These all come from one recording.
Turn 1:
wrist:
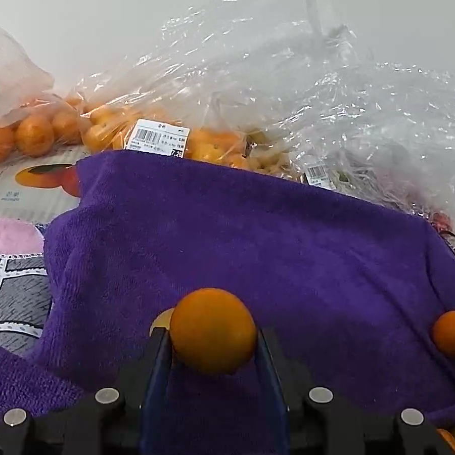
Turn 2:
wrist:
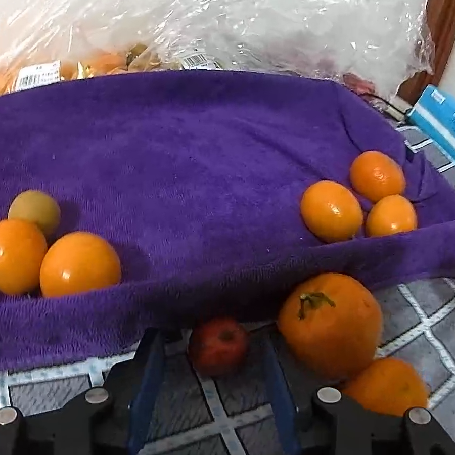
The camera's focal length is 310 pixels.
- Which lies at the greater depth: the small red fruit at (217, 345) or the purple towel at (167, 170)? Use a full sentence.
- Of the two, the small red fruit at (217, 345) and the purple towel at (167, 170), the farther is the purple towel.
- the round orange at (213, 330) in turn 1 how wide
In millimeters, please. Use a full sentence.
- From the image, the width of the round orange at (213, 330) in turn 1 is estimated at 31 millimeters.
